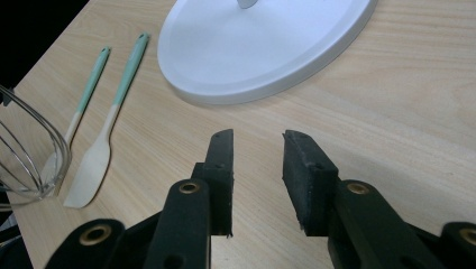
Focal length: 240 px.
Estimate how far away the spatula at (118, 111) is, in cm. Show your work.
Real size ≈ 17.7 cm
Endpoints: (75, 208), (144, 53)
Apparent size = sqrt((144 - 75)^2 + (208 - 53)^2) = 170 px
Depth = focal length * real size / apparent size = 240 * 17.7 / 170 = 25.0 cm
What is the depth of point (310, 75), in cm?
16.9
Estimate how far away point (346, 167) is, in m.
0.135
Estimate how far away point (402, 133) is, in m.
0.130
